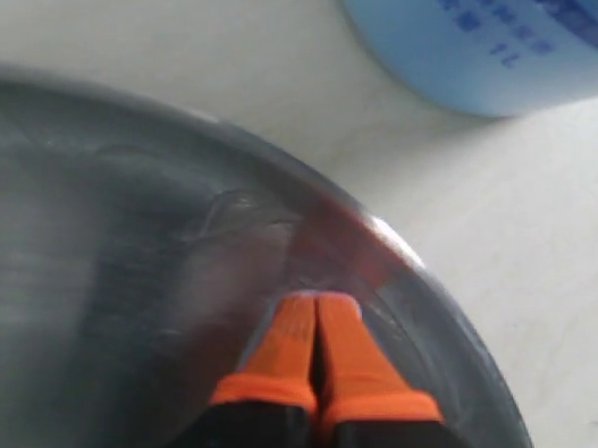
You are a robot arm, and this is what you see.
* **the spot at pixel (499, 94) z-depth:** 11.9 cm
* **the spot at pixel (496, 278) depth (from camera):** 14.7 cm
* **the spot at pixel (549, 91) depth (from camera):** 11.0 cm
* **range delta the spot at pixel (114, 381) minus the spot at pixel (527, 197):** -2.4 cm
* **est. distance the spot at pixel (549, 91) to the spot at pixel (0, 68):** 10.8 cm
